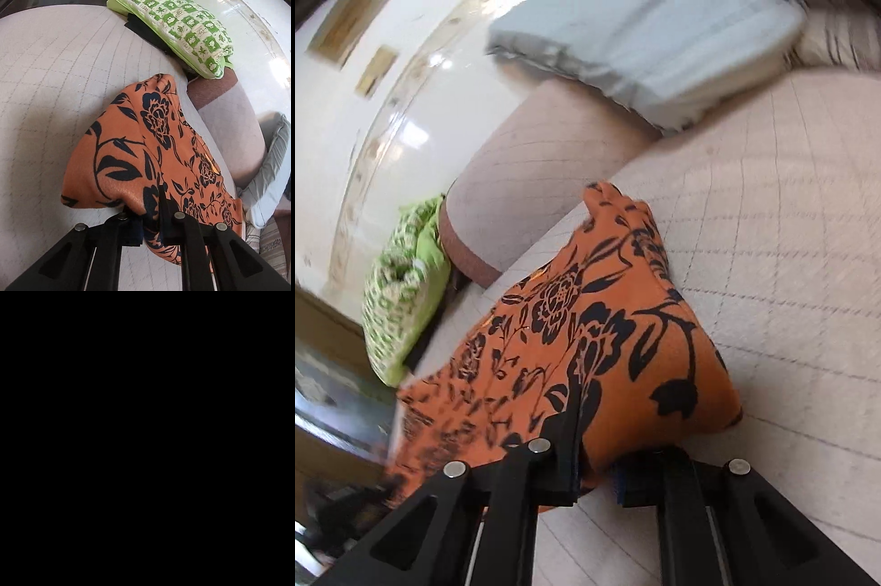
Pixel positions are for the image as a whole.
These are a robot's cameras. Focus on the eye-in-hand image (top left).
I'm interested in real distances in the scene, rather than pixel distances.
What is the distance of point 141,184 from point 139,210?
16mm

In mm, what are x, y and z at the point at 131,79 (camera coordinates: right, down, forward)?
(-28, -134, 255)

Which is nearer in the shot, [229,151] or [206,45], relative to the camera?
[206,45]

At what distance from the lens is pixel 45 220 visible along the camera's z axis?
9.2 cm

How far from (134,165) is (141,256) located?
0.150 metres

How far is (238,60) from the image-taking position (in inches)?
20.76

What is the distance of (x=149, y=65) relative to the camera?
32.5cm

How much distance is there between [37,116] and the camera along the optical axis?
12.1cm

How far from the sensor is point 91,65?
0.197 metres

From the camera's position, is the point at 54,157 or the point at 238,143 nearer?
the point at 54,157

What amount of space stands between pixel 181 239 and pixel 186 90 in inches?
18.69

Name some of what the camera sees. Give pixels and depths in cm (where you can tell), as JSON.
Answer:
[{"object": "pale blue-grey cushion", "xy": [276, 161]}, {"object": "pale quilted sofa seat", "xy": [36, 100], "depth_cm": 12.2}, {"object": "green patterned cushion", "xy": [189, 36]}]

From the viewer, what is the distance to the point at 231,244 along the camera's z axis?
0.048 m

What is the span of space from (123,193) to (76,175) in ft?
0.106

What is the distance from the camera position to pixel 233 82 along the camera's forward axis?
448 millimetres

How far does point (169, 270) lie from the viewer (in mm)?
158

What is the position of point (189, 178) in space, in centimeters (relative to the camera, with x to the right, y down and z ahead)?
(7.2, 5.4, 21.4)
